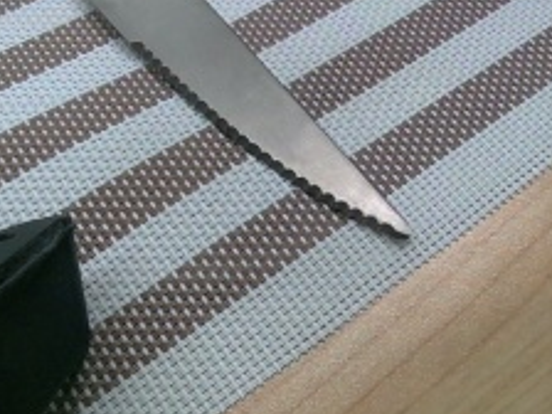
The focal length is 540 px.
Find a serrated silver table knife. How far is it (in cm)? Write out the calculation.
Position in the image: (235, 85)
Endpoints: (214, 122), (267, 71)
Span in pixels = √((267 - 214)² + (122 - 71)²) = 74 px
Real span ≈ 1.7 cm
Distance = focal length · real span / span in pixels = 540 · 1.7 / 74 = 12.4 cm
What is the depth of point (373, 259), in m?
0.10
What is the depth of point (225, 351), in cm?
9.4
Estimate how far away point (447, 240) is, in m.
0.10
